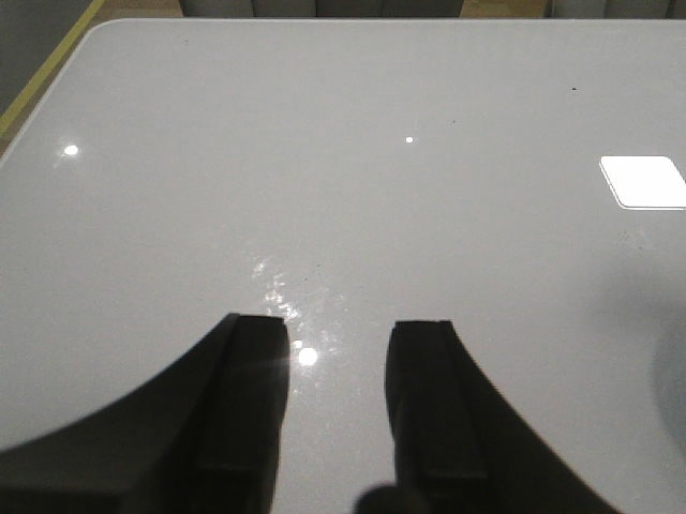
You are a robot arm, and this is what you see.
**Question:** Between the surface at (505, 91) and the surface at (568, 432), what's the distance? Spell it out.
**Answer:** forty-two centimetres

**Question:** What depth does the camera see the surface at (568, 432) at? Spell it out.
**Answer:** thirty-five centimetres

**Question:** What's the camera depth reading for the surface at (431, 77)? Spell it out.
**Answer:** sixty-seven centimetres

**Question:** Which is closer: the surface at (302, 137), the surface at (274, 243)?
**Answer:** the surface at (274, 243)

